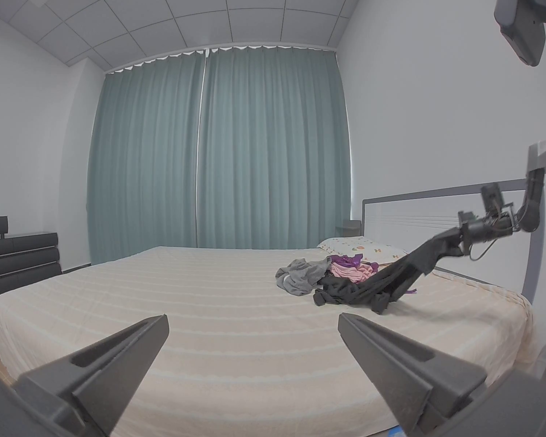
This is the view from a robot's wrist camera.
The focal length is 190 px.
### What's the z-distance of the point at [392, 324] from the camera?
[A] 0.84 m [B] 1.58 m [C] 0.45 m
[C]

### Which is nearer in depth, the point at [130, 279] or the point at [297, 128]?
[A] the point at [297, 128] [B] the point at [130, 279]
[B]

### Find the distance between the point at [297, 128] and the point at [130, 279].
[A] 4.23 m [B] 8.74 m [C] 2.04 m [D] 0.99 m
[C]

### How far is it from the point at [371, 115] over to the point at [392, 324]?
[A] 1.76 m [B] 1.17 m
[A]

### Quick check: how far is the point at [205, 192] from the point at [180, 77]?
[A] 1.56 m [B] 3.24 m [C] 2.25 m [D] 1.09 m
[A]

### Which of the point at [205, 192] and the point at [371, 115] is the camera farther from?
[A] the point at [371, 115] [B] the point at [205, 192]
[B]

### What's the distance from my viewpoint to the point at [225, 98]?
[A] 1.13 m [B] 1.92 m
[B]

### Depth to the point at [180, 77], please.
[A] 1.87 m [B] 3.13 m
[A]

